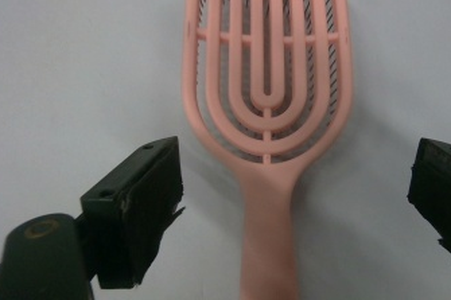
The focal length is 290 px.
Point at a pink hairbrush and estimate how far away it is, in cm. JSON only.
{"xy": [267, 54], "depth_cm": 13.0}
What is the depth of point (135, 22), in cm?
16.2
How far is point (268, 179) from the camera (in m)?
0.124
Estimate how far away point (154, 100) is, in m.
0.154
